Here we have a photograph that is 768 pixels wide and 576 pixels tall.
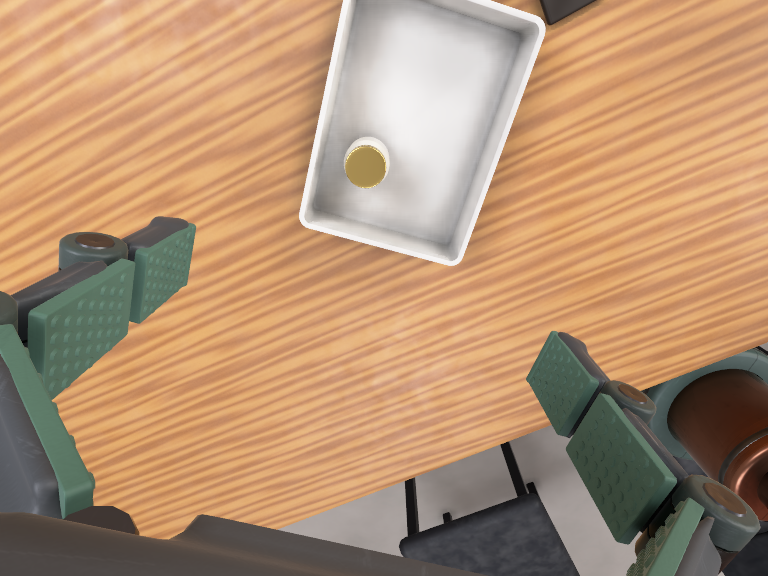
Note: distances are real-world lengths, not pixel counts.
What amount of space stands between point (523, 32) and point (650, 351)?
1.812 ft

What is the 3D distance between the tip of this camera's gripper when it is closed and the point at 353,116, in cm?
50.1

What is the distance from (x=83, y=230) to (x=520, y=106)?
2.193 feet

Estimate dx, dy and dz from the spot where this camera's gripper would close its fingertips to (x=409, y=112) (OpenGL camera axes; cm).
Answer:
(3.9, 24.7, -43.5)

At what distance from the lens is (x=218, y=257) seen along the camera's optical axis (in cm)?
69.2

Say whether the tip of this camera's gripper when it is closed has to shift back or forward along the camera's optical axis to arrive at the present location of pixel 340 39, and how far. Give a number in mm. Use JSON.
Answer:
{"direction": "forward", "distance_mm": 334}

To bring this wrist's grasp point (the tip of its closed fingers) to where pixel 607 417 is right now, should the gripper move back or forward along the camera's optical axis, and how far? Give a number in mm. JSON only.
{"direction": "back", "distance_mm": 40}

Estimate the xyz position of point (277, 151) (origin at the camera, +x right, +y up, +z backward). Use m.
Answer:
(-0.151, 0.194, -0.629)

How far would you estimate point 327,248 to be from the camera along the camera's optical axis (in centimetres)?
68.6

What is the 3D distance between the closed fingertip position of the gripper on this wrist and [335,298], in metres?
0.555

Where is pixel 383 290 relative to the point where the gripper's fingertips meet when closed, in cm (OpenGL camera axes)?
(0.3, 0.3, -54.4)

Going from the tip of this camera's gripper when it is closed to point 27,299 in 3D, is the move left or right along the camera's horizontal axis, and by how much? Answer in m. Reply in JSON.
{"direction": "left", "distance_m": 0.072}

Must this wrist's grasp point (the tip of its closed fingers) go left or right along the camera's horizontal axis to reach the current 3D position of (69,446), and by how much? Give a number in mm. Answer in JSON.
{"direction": "left", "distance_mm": 42}

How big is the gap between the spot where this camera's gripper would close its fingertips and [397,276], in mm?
535

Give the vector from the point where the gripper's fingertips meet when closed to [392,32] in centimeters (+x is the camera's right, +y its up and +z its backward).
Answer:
(1.5, 33.5, -39.7)

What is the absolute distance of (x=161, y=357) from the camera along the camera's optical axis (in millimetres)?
765

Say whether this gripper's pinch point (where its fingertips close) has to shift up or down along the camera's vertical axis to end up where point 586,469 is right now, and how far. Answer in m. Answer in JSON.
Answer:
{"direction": "down", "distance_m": 0.047}

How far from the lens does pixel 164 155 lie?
63.2 centimetres

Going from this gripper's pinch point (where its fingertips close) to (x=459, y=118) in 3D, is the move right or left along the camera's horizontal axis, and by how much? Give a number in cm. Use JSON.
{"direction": "right", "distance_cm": 10.8}

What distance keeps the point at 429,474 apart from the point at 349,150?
5.541 ft
